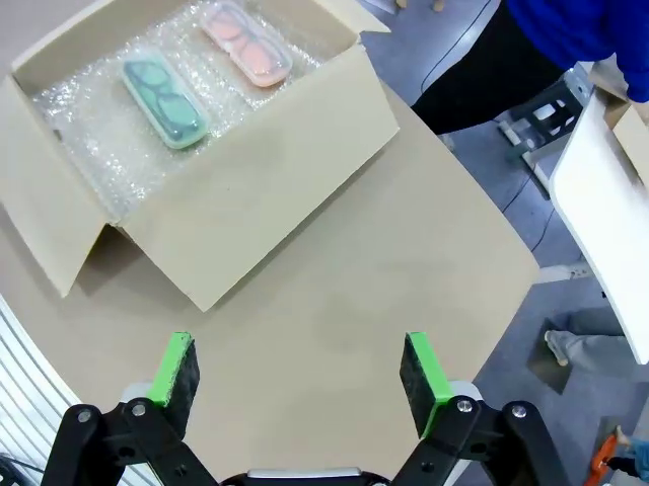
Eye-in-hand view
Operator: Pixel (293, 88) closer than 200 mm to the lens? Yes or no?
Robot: No.
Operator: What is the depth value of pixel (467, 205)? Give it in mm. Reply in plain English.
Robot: The distance from the camera to pixel (467, 205) is 522 mm.
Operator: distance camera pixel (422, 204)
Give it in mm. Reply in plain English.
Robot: The scene depth at pixel (422, 204) is 498 mm.
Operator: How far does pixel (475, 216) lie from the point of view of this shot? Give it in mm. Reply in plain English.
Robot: Looking through the camera, pixel (475, 216) is about 523 mm away.
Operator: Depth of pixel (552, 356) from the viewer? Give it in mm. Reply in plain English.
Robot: The camera is separated from pixel (552, 356) by 1608 mm.
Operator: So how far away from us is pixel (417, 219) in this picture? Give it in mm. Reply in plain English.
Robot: The depth of pixel (417, 219) is 491 mm.
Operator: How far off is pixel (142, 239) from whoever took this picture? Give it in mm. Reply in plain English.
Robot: The picture puts pixel (142, 239) at a depth of 308 mm.
